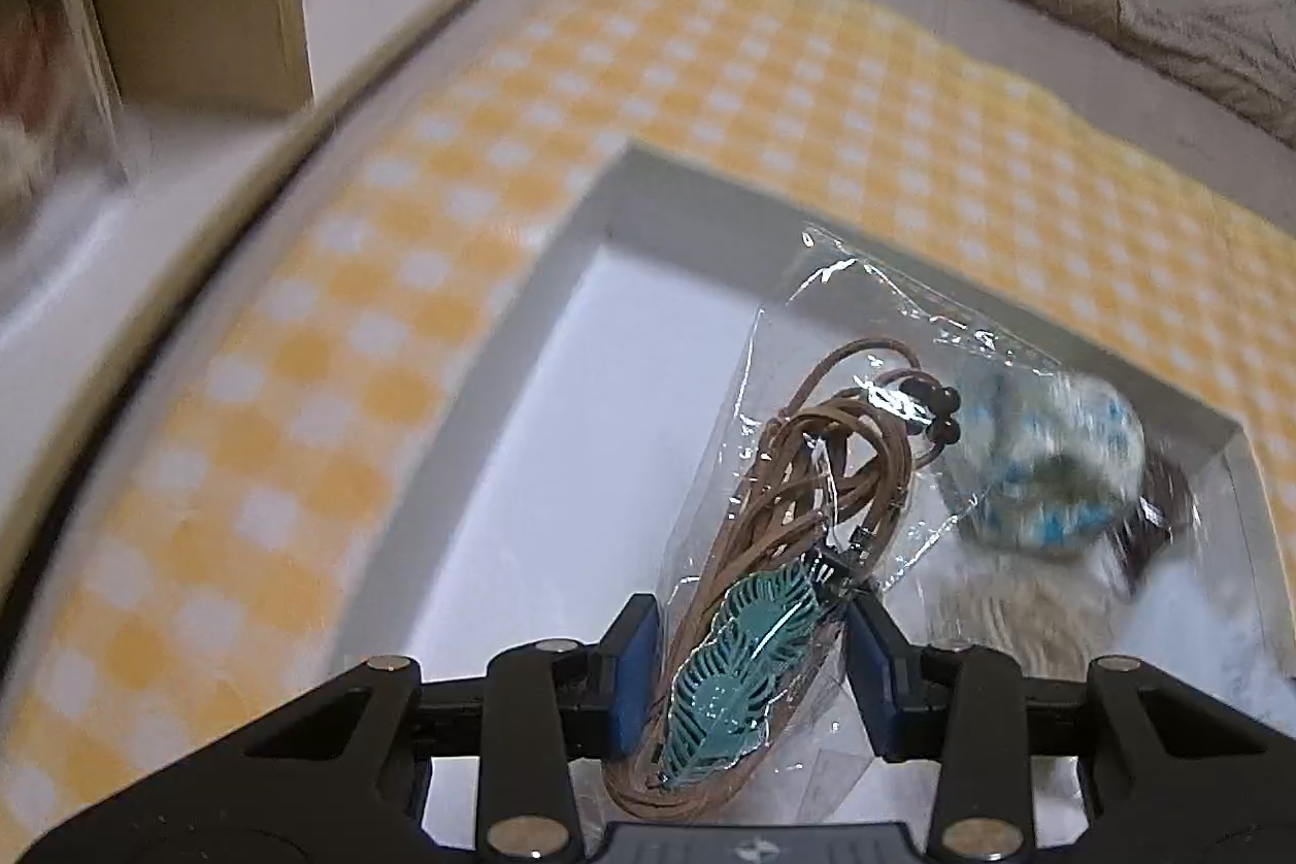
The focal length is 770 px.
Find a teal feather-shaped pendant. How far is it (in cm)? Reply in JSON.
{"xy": [725, 689], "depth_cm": 13.0}
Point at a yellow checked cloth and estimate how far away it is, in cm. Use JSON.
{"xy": [209, 586], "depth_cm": 18.4}
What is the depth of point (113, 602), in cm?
16.8
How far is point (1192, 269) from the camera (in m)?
0.488
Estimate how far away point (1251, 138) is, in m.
0.715
